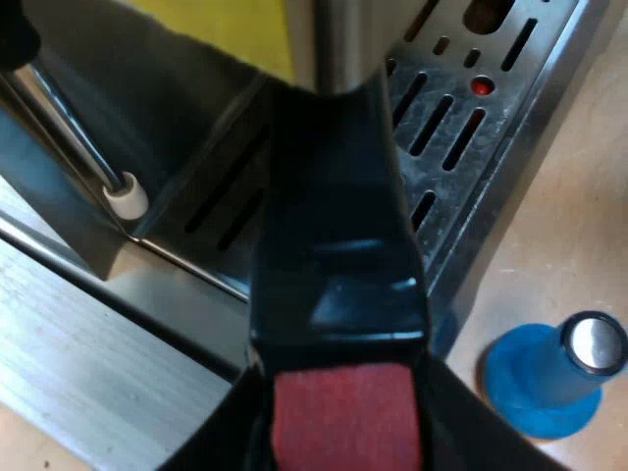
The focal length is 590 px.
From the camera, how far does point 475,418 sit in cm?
8.5

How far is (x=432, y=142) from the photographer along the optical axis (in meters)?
0.265

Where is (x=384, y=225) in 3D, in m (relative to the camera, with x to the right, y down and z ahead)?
(0.010, -0.004, 0.092)

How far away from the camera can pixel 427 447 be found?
86 mm

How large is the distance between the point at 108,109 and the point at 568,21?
0.223 m

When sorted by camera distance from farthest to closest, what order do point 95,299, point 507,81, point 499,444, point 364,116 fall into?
point 507,81 > point 95,299 > point 364,116 > point 499,444

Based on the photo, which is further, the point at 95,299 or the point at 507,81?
the point at 507,81

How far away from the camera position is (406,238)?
0.298ft

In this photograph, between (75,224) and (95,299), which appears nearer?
(75,224)

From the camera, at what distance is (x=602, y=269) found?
29.7 cm

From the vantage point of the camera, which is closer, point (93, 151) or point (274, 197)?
point (274, 197)

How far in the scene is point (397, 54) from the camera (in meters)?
0.287

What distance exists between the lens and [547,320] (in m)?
0.287

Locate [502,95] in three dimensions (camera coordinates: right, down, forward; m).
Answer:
(0.083, -0.071, 0.275)

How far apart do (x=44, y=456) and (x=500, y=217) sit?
0.742 feet

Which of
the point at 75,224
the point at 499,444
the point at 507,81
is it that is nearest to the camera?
the point at 499,444

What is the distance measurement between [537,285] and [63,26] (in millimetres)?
233

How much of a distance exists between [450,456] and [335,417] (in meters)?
0.016

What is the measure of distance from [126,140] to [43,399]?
10.2cm

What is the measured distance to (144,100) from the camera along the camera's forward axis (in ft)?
0.706

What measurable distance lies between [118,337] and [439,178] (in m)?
0.147

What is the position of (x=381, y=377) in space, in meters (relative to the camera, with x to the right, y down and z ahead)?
(0.008, 0.018, 0.084)

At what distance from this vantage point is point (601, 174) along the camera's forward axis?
32.0cm
